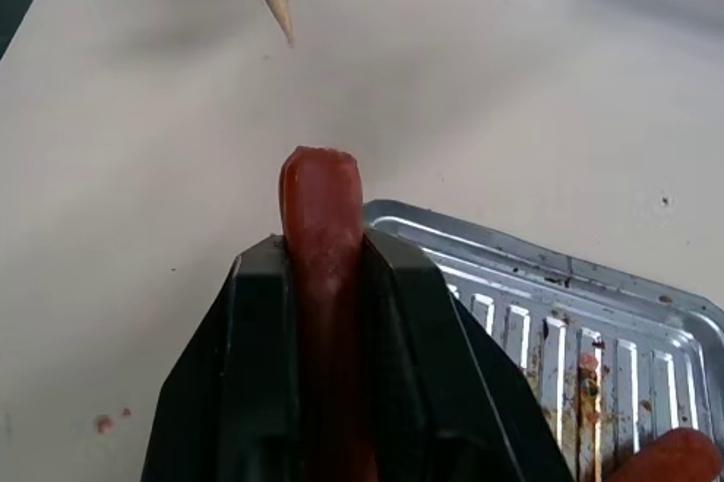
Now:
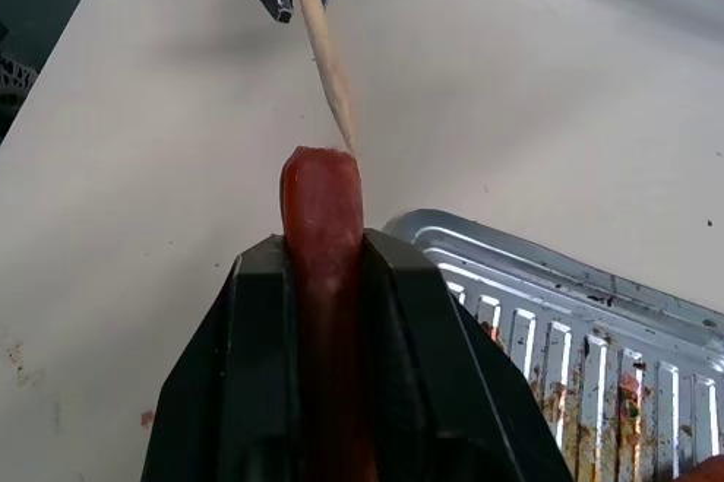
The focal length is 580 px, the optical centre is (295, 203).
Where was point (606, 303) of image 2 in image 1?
[563, 284]
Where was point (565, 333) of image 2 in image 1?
[524, 316]
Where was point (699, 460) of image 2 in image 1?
[659, 434]
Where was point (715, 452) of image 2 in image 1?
[675, 425]
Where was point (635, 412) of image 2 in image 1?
[595, 391]
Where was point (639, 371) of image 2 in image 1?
[598, 350]
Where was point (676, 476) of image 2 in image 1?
[636, 451]
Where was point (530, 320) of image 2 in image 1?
[488, 305]
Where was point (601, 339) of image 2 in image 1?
[560, 320]
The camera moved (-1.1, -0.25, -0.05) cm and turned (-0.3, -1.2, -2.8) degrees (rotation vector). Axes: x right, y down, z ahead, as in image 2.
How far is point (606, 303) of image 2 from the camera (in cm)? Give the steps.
In image 1: (563, 284)
Lens distortion: small
Without the rotation = (563, 284) rotated by (0.3, 1.2, 2.8) degrees = (573, 295)
Shift in x = 573 − 606 = -33 px
Pixels from centre = 573 − 295 = 278 px
Depth = (focal length × move right − pixels from centre × move ahead) ÷ shift = (580 × (-1.1) − 278 × (-0.05)) ÷ (-33) = (-638 − (-13.9)) ÷ (-33) = -624.1 ÷ (-33) = 18.9 cm
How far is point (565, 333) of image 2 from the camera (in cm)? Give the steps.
In image 1: (524, 316)
Lens distortion: small
Without the rotation = (524, 316) rotated by (0.3, 1.2, 2.8) degrees = (532, 325)
Shift in x = 532 − 565 = -33 px
Pixels from centre = 532 − 295 = 237 px
Depth = (focal length × move right − pixels from centre × move ahead) ÷ shift = (580 × (-1.1) − 237 × (-0.05)) ÷ (-33) = (-638 − (-11.85)) ÷ (-33) = -626.15 ÷ (-33) = 19.0 cm
